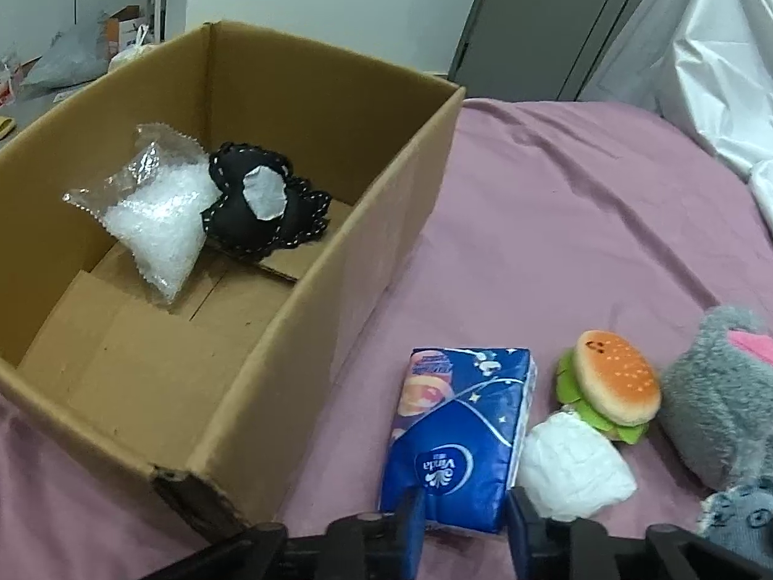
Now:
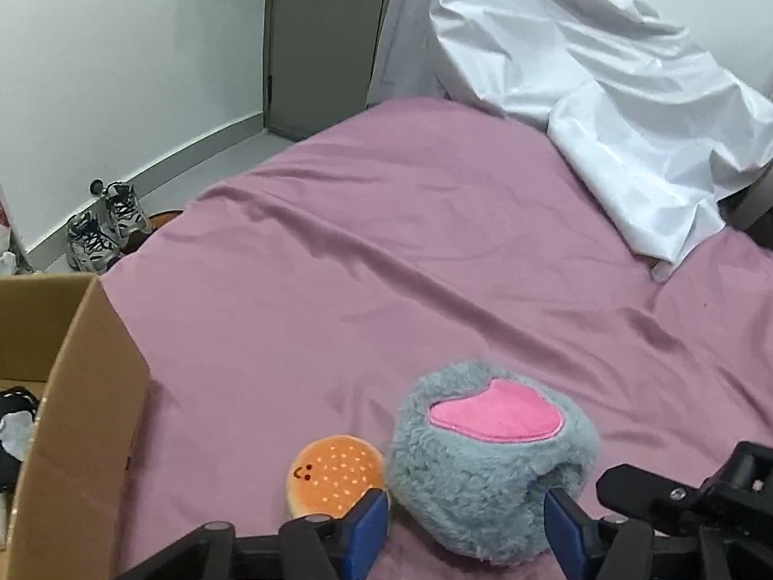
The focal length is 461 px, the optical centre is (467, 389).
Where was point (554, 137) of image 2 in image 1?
[754, 189]
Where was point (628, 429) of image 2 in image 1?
out of view
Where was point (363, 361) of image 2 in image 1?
[619, 291]
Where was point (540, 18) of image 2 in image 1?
[756, 84]
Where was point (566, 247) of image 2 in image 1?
[762, 280]
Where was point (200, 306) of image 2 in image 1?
[468, 184]
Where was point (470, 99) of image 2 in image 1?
[688, 129]
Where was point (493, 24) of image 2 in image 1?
[721, 73]
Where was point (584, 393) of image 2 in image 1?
out of view
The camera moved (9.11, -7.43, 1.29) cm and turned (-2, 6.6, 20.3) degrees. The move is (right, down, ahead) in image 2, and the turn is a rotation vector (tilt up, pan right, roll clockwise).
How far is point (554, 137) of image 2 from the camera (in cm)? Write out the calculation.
Match in image 1: (754, 189)
Lens distortion: too large to triangulate
Depth by eye ≈ 43.7 cm
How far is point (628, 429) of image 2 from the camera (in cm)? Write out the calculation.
Match in image 1: out of view, so can't triangulate
Depth by eye ≈ 24.8 cm
